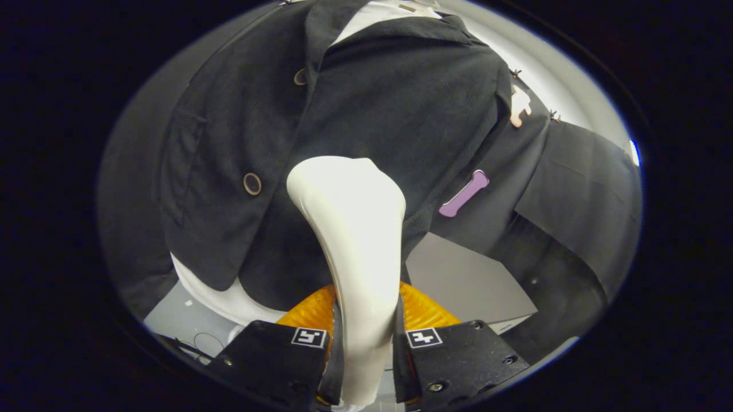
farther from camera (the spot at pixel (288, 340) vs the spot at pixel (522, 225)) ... spot at pixel (522, 225)
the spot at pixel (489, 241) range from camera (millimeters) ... 877
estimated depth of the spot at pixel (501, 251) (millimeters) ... 815
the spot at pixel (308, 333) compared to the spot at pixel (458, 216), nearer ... spot at pixel (308, 333)
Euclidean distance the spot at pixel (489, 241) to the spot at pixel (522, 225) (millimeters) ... 217
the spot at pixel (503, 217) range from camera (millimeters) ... 816
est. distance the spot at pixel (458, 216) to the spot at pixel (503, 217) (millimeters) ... 277
